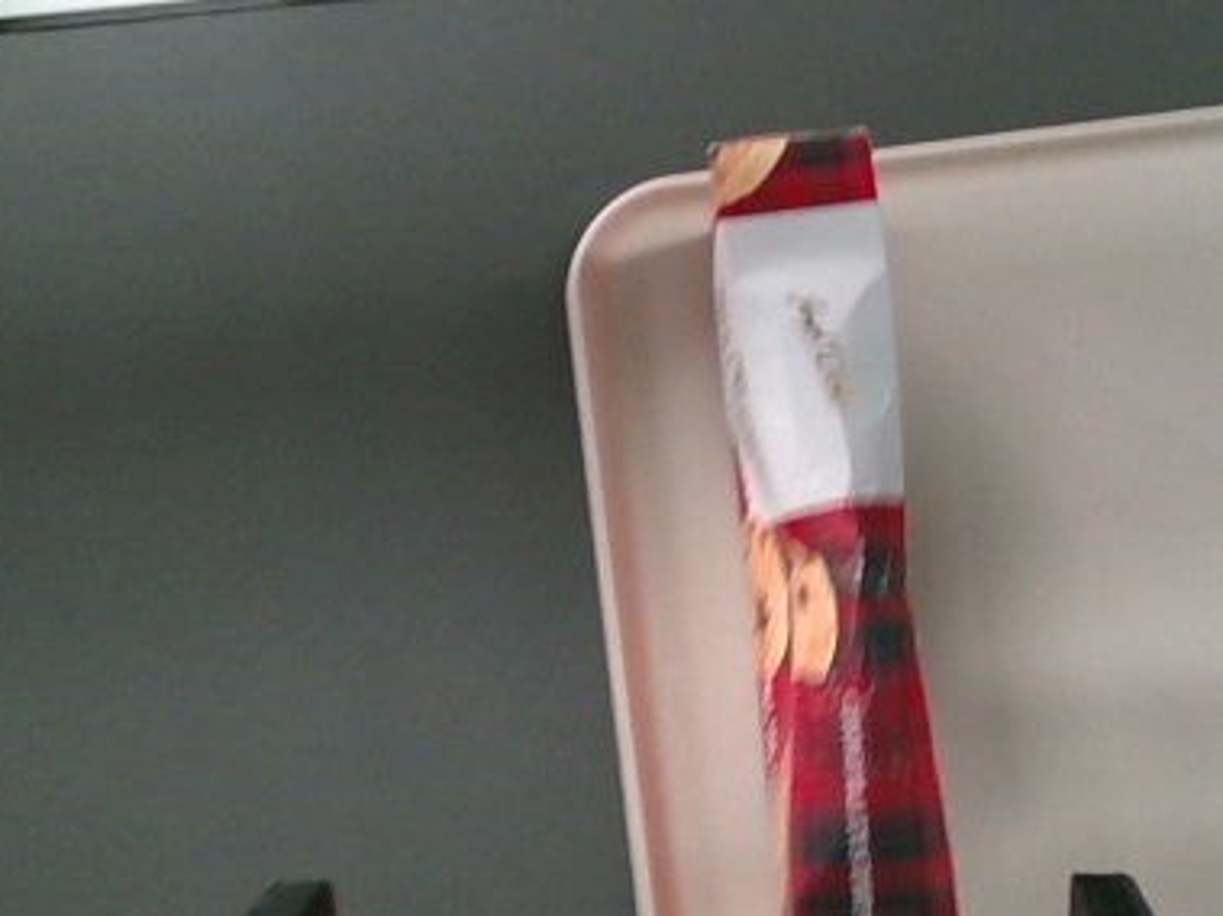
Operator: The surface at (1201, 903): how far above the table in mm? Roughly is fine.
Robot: 0 mm
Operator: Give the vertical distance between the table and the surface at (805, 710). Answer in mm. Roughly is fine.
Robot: 99 mm
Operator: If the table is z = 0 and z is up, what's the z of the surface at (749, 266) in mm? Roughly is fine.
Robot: 97 mm
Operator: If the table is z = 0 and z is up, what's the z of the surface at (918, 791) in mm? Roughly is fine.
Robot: 102 mm
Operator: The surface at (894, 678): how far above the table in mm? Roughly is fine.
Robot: 101 mm
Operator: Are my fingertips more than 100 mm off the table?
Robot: yes
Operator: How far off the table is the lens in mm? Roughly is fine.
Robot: 359 mm
